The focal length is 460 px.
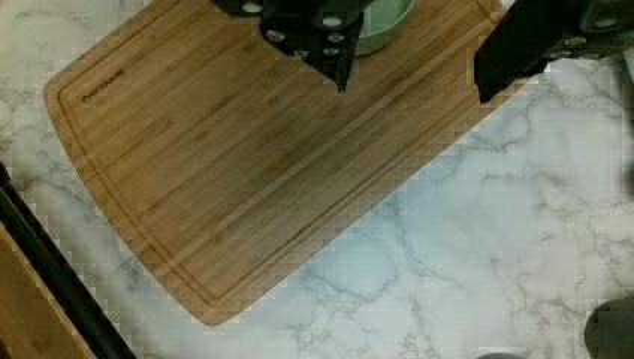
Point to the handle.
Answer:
(45, 275)

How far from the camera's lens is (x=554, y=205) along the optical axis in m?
0.448

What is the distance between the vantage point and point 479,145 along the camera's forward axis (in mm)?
457

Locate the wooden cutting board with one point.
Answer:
(247,150)

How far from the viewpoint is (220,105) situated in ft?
1.465

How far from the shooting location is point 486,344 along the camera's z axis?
1.408 ft

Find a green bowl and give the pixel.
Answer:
(385,26)

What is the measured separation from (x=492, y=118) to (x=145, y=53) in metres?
0.349

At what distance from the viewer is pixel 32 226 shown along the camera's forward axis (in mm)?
368

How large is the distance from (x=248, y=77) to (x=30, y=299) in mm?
276

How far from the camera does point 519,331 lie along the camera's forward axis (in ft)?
1.412

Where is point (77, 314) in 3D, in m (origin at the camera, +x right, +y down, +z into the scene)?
(-0.187, 0.106, 0.351)

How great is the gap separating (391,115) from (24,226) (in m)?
0.327

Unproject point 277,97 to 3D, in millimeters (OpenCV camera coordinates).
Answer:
(-45, -75, 448)

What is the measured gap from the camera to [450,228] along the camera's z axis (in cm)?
44.4

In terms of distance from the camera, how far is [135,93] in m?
0.449

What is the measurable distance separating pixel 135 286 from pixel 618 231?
0.465 meters
